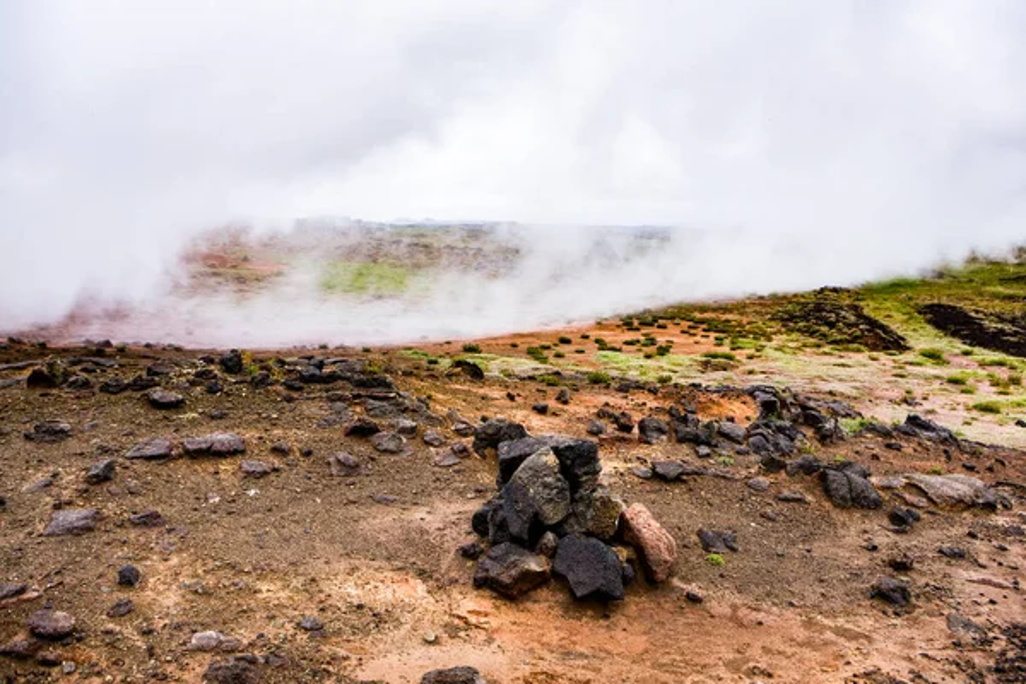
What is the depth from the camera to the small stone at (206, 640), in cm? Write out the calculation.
Opposite edges: (189, 641), (223, 641)
Real span across the view ~ 32.7 cm
Apparent span = 223 - 189 = 34 px
Focal length ~ 660 px
Depth = focal length * real span / apparent span = 660 * 32.7 / 34 = 634.8 cm
